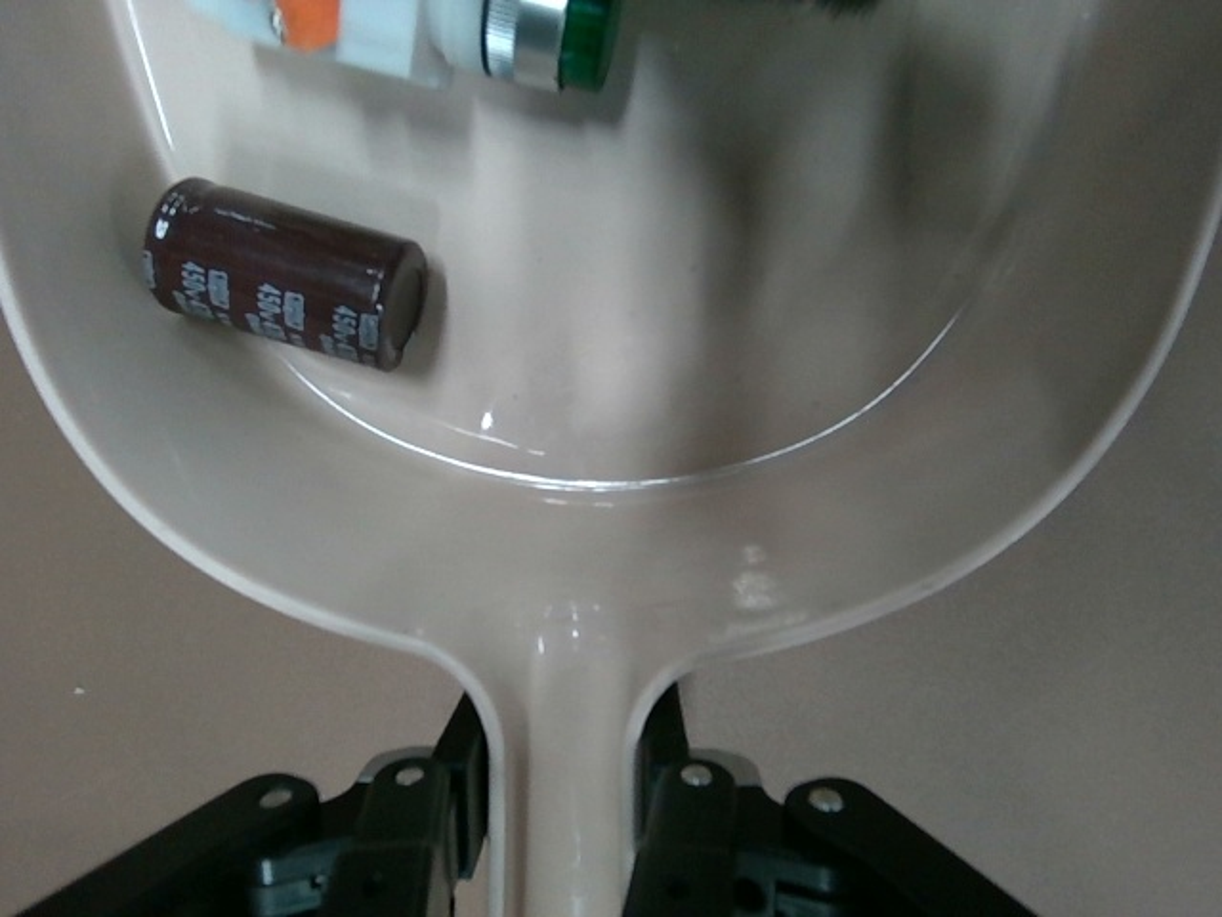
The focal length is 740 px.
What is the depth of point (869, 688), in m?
0.209
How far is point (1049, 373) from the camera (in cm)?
14.8
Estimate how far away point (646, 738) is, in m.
0.135
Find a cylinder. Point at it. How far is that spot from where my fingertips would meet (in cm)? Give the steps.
Where the fingertips would meet: at (570, 746), depth ≈ 16.4 cm
Cylinder: at (249, 262), depth ≈ 15.9 cm
Ahead = object depth - fingertip depth = 15.9 - 16.4 = -0.5 cm
Right of the fingertips ≈ -6.9 cm
Down from the fingertips ≈ -10.6 cm
Straight-line distance = √(ahead² + right² + down²) = √((-0.5)² + (-6.9)² + (-10.6)²) = 12.7 cm
